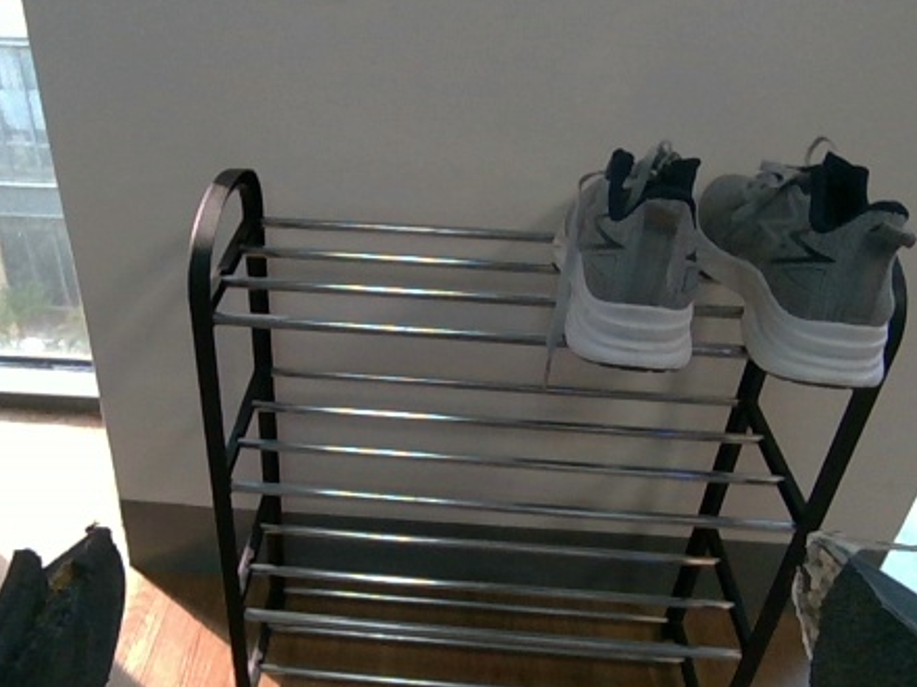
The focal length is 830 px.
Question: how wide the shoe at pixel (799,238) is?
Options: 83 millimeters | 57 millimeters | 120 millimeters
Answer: 120 millimeters

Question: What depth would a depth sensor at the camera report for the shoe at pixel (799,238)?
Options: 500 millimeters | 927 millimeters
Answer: 500 millimeters

